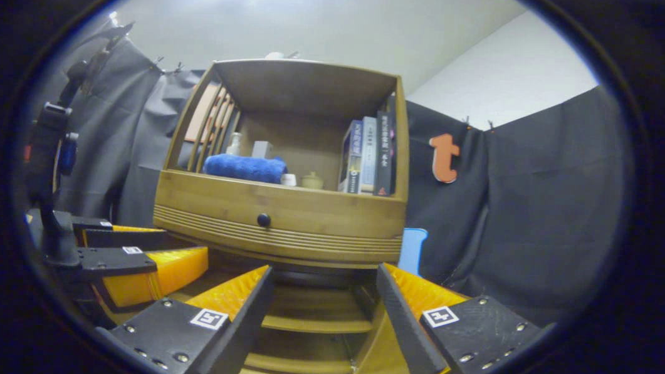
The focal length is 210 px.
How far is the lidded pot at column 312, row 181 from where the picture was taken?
0.629 m
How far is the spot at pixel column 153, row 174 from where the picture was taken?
0.508 m
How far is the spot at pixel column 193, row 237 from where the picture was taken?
0.317 m
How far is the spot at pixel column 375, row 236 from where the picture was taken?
0.363 m
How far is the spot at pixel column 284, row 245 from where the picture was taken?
0.340 m
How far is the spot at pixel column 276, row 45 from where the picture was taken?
1.485 m
